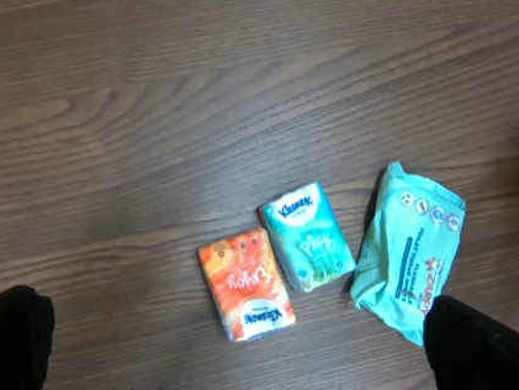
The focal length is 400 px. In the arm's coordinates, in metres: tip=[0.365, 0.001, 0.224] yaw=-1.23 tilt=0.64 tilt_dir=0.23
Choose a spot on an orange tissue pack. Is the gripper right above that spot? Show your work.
Orange tissue pack: at (238, 261)
Spot straight below the gripper: (211, 264)
Gap right in the picture ≈ 0.019 m
Gap up in the picture ≈ 0.003 m
Picture right, in the arm's axes = (cos(yaw), sin(yaw)) = (cos(-1.23), sin(-1.23)) = (0.334, -0.942)
Picture up, in the arm's axes = (-sin(yaw), cos(yaw)) = (0.942, 0.334)
Move = gap right · picture right + gap up · picture up = 0.019 · (0.334, -0.942) + 0.003 · (0.942, 0.334) = (0.009, -0.017) m
Target = tip + move = (0.365, 0.001) + (0.009, -0.017) = (0.374, -0.016) m
Length of the move = √(0.009² + (-0.017)²) = 0.019 m
Lined up (within 0.02 m)? 0.019 < 0.02, so yes
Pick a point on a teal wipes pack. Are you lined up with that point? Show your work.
Teal wipes pack: at (411, 242)
Spot straight below the gripper: (211, 264)
Gap right in the picture ≈ 0.156 m
Gap up in the picture ≈ 0.017 m
Picture right, in the arm's axes = (cos(yaw), sin(yaw)) = (cos(-1.23), sin(-1.23)) = (0.334, -0.942)
Picture up, in the arm's axes = (-sin(yaw), cos(yaw)) = (0.942, 0.334)
Move = gap right · picture right + gap up · picture up = 0.156 · (0.334, -0.942) + 0.017 · (0.942, 0.334) = (0.068, -0.141) m
Target = tip + move = (0.365, 0.001) + (0.068, -0.141) = (0.433, -0.140) m
Length of the move = √(0.068² + (-0.141)²) = 0.157 m
Lined up (within 0.02 m)? 0.157 ≥ 0.02, so no
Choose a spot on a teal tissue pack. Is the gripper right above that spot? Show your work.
Teal tissue pack: at (298, 217)
Spot straight below the gripper: (211, 264)
Gap right in the picture ≈ 0.064 m
Gap up in the picture ≈ 0.035 m
Picture right, in the arm's axes = (cos(yaw), sin(yaw)) = (cos(-1.23), sin(-1.23)) = (0.334, -0.942)
Picture up, in the arm's axes = (-sin(yaw), cos(yaw)) = (0.942, 0.334)
Move = gap right · picture right + gap up · picture up = 0.064 · (0.334, -0.942) + 0.035 · (0.942, 0.334) = (0.054, -0.049) m
Target = tip + move = (0.365, 0.001) + (0.054, -0.049) = (0.419, -0.048) m
Length of the move = √(0.054² + (-0.049)²) = 0.073 m
Lined up (within 0.02 m)? 0.073 ≥ 0.02, so no
